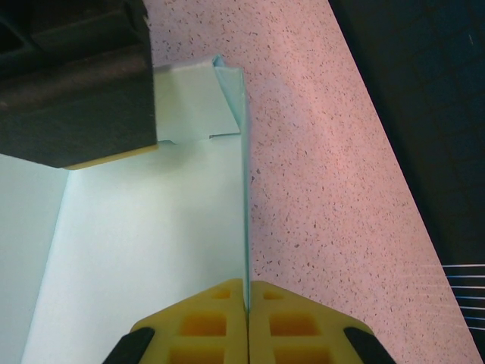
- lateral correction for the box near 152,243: left
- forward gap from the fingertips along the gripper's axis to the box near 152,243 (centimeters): 6.6
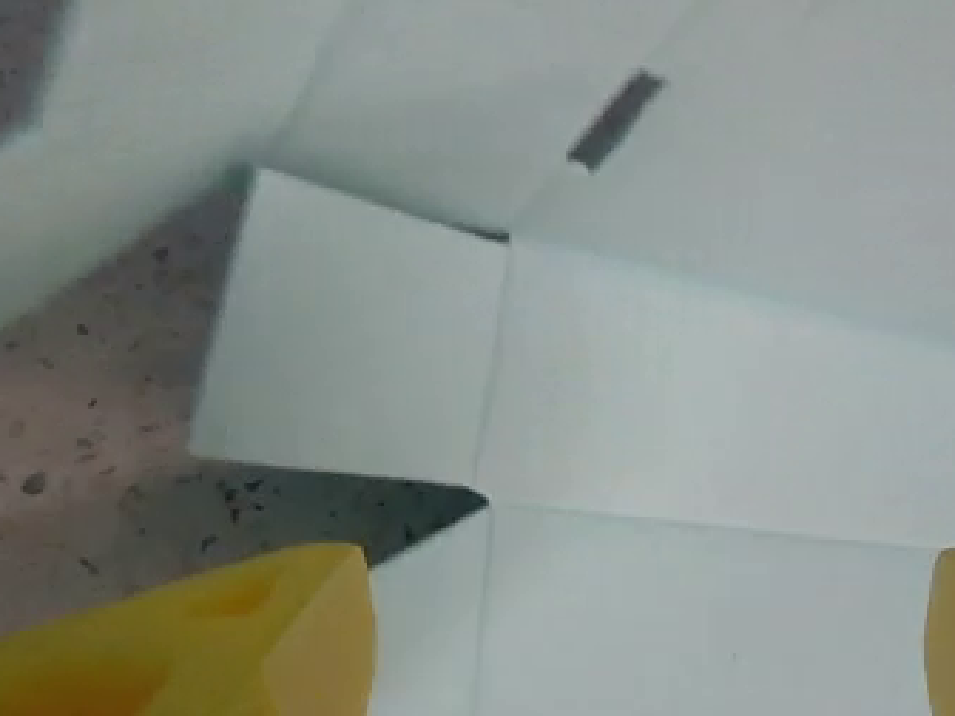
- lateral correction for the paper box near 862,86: right
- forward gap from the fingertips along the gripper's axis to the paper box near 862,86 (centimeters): 7.9
